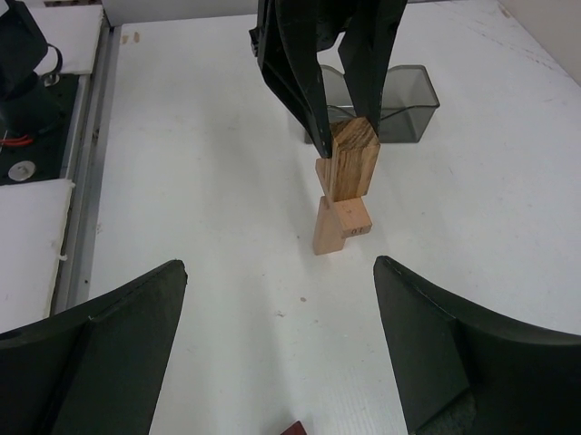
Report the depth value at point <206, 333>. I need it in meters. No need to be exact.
0.33

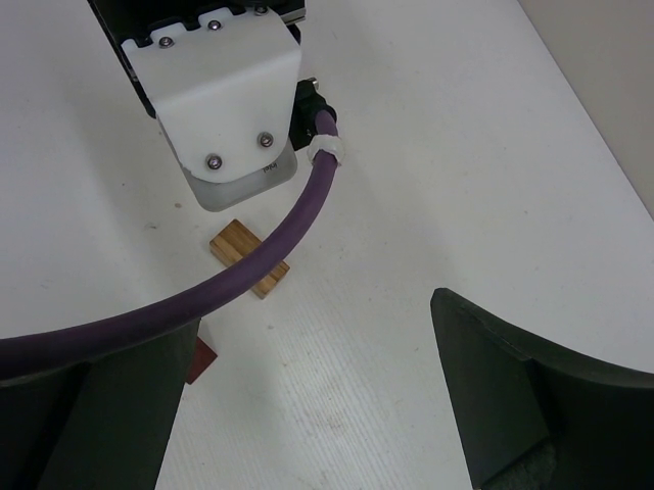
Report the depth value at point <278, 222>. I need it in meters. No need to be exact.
0.36

